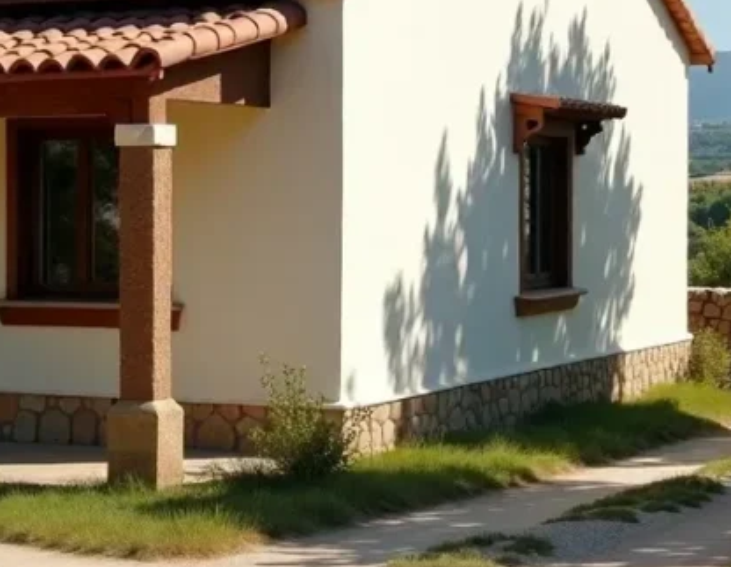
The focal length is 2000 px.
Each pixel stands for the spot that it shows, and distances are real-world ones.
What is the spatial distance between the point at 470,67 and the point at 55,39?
4403mm

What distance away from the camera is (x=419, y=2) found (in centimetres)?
1566

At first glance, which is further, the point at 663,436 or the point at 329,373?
the point at 663,436

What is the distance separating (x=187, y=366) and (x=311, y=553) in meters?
3.75

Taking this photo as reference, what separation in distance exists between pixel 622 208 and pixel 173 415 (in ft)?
28.3

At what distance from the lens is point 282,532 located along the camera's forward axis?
475 inches

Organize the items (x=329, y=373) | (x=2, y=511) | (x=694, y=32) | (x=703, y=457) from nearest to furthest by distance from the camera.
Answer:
(x=2, y=511) < (x=329, y=373) < (x=703, y=457) < (x=694, y=32)

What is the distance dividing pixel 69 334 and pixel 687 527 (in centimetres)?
501

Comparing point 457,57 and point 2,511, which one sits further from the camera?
point 457,57

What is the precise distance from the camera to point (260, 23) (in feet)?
45.1

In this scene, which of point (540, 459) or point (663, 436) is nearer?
point (540, 459)

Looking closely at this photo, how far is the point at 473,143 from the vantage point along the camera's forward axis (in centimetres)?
1686

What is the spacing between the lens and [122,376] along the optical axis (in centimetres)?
1300

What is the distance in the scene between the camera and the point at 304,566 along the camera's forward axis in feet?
36.6

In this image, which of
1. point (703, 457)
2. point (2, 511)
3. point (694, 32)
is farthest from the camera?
point (694, 32)

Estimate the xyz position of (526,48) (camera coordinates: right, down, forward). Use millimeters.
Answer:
(1425, -2094, 17923)

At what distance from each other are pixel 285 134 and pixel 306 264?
0.96m

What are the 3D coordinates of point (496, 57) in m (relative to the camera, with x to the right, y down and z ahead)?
(1.12, -1.95, 17.30)

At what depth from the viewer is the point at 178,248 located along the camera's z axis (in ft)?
49.3

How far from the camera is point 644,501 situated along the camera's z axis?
13.6 meters

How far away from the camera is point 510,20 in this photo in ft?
57.5

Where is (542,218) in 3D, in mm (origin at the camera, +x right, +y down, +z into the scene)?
(1644, -614, 18993)

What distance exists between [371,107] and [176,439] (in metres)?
3.29
